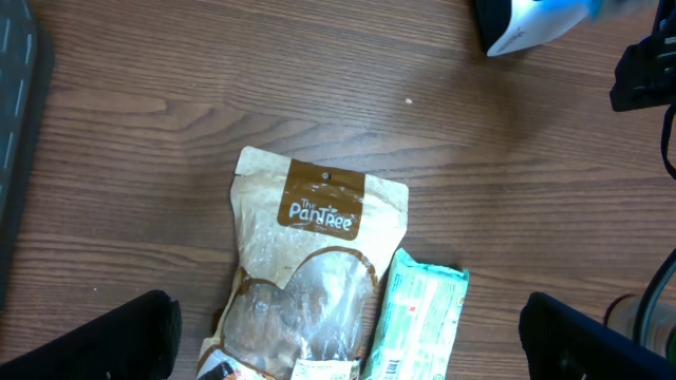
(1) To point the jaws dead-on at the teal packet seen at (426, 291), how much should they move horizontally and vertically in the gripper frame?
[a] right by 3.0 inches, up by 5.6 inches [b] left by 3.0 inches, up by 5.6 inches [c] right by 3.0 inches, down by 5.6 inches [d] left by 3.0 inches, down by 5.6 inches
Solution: [c] right by 3.0 inches, down by 5.6 inches
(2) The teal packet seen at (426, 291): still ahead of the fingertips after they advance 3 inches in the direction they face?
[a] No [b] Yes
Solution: [b] Yes
